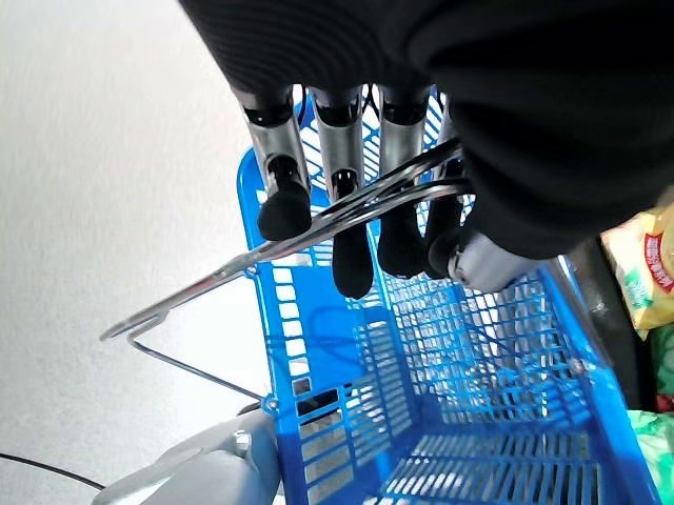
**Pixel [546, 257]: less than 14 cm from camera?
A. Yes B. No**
A

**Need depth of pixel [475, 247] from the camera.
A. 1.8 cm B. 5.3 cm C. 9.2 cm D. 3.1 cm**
C

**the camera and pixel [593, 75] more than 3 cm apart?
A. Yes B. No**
A

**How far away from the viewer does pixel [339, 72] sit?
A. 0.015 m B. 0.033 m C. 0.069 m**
C

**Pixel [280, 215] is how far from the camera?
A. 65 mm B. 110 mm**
B

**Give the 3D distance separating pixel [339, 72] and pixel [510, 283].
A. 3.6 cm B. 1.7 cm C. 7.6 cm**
C

